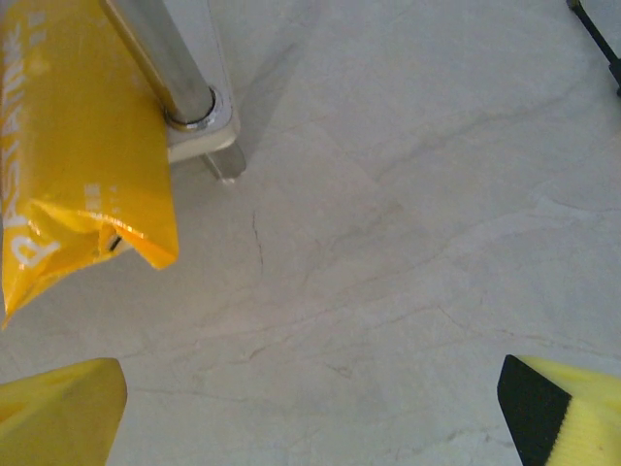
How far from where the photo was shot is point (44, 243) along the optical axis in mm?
150

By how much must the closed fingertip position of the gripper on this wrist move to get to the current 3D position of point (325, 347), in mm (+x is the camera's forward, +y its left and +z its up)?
(125, -10, -29)

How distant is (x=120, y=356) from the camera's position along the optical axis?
228 mm

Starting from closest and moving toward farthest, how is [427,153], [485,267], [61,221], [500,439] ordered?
1. [61,221]
2. [500,439]
3. [485,267]
4. [427,153]

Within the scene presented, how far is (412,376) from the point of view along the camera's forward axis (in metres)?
0.208

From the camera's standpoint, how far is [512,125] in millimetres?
247

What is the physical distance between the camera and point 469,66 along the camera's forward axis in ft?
0.868

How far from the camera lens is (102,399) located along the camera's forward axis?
0.084 meters

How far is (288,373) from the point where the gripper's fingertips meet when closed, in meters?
0.131

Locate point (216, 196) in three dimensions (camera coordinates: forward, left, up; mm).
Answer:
(254, 59, 25)

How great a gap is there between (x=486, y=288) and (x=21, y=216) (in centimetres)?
22.8

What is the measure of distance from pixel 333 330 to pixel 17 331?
0.656 feet

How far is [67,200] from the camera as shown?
14.5cm

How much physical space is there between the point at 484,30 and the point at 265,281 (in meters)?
0.236

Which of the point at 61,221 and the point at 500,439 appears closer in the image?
the point at 61,221

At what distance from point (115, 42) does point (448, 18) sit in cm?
22.9

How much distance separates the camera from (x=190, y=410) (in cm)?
21.5

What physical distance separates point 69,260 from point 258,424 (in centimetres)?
12.9

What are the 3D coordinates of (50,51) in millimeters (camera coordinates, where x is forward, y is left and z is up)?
(174, 118, 84)

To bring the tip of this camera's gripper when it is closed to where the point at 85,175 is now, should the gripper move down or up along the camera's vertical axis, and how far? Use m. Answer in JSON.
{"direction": "up", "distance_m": 0.059}

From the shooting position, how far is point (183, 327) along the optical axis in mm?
230

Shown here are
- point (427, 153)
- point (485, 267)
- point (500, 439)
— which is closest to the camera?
point (500, 439)

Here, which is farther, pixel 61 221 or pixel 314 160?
pixel 314 160

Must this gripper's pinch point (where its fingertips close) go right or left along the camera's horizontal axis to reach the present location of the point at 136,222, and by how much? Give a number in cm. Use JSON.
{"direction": "left", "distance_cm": 6.9}

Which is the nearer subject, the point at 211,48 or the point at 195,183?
the point at 211,48

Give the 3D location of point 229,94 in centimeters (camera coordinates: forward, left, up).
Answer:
(20.3, 4.1, 7.5)

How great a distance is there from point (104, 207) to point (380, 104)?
0.626ft
